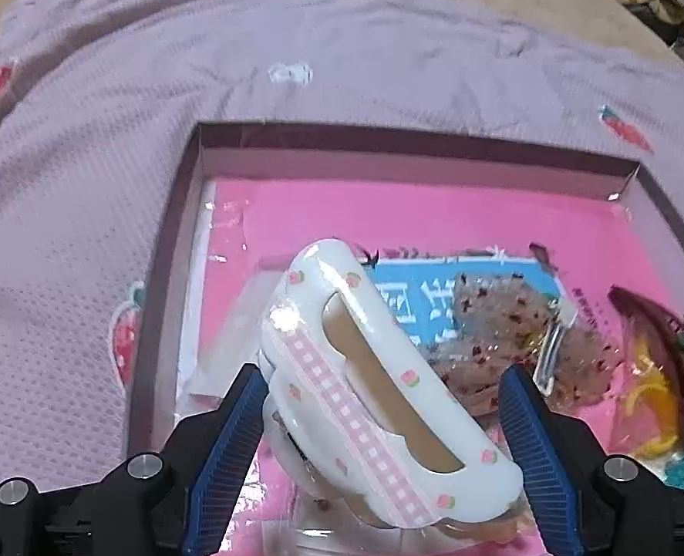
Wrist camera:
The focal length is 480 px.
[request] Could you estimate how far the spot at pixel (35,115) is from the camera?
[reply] Around 27.1 centimeters.
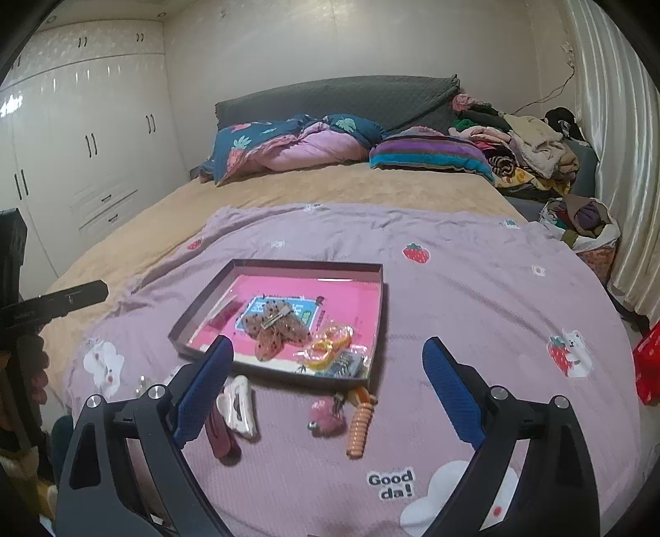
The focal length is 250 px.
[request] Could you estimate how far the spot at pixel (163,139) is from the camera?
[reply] Around 208.5 centimeters.
